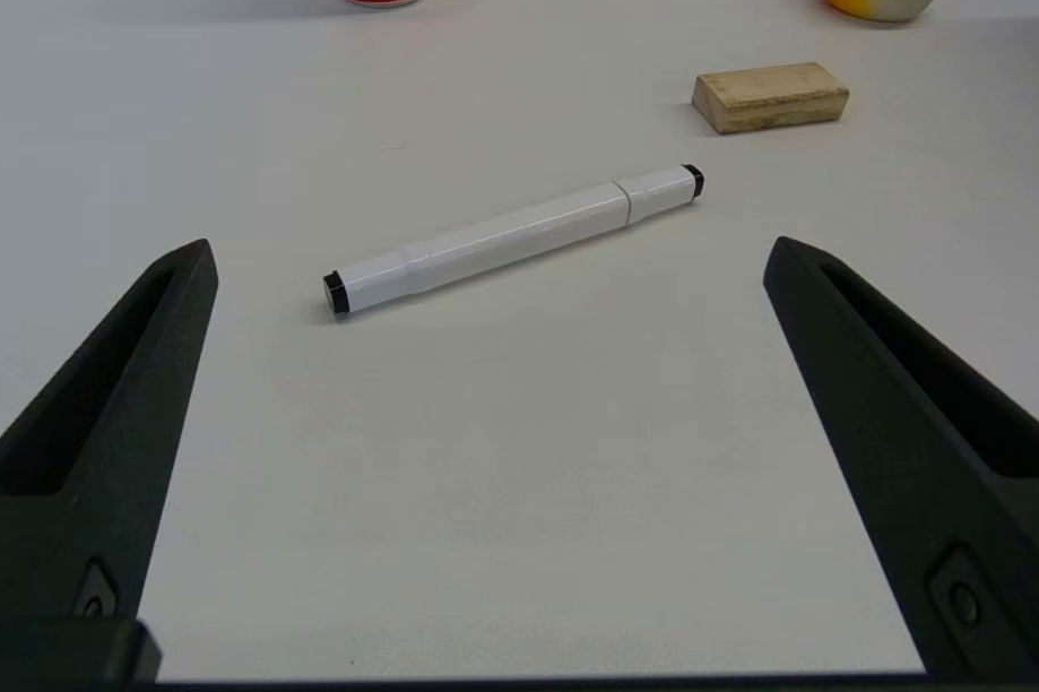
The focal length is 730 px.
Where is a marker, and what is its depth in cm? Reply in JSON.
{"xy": [608, 207], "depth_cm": 27.7}
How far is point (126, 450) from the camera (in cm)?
8.4
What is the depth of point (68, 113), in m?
0.364
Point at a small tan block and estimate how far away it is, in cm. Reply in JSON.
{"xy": [789, 94], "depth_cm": 32.8}
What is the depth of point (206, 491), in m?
0.205
